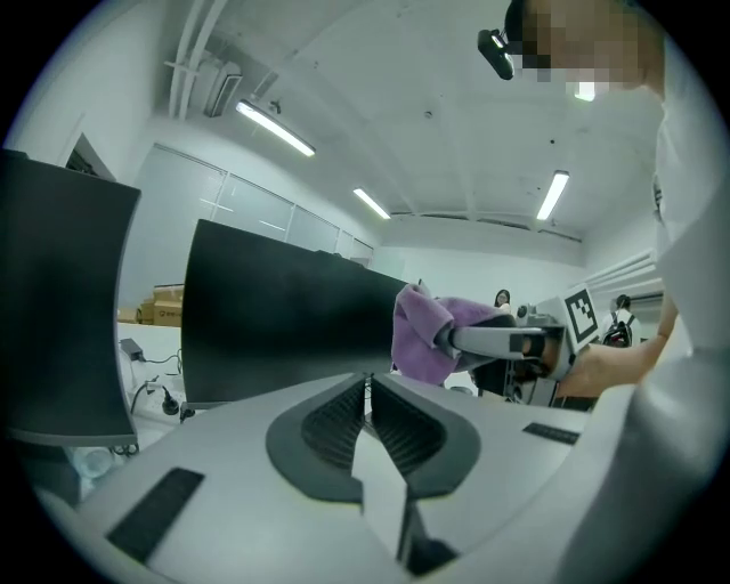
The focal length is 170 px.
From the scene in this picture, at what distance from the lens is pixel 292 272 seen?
30.2cm

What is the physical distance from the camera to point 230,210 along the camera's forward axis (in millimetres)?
1956

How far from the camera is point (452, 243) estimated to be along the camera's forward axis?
12.966ft

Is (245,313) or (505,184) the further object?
(505,184)

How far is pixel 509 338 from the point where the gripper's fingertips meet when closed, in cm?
14.3

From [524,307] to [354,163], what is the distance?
12.981 feet

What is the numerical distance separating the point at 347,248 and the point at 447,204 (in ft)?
8.84

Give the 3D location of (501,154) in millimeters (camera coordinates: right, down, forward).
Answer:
(2029, -2058, 1812)

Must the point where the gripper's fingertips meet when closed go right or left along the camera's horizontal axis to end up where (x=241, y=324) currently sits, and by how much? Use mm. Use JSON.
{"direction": "left", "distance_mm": 223}

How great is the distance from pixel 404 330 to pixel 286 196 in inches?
127.53

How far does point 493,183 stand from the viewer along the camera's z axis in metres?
2.47

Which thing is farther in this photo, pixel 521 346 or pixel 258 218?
pixel 258 218

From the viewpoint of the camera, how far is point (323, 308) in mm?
357

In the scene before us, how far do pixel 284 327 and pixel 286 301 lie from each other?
0.168 feet

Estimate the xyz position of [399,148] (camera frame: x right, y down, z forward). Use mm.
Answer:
(555, -2449, 2478)

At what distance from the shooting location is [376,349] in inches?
19.37

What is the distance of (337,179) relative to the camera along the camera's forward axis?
10.969 feet

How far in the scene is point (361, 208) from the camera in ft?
13.57

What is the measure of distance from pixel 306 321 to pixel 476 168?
3533mm

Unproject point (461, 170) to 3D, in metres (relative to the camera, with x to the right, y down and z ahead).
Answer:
(1.590, -2.028, 2.374)

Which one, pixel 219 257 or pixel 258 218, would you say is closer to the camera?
pixel 219 257

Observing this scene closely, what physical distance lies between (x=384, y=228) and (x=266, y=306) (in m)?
5.12

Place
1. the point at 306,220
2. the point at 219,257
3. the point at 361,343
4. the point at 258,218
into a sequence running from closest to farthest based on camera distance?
the point at 219,257 < the point at 361,343 < the point at 258,218 < the point at 306,220

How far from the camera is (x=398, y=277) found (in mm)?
4487

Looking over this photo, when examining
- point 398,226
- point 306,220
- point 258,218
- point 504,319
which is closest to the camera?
point 504,319

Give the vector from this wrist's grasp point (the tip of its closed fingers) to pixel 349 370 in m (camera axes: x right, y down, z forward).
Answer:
(-0.056, 0.162, 0.322)

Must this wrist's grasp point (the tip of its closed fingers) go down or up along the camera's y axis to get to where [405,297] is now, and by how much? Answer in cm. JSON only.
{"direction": "up", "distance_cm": 4.3}
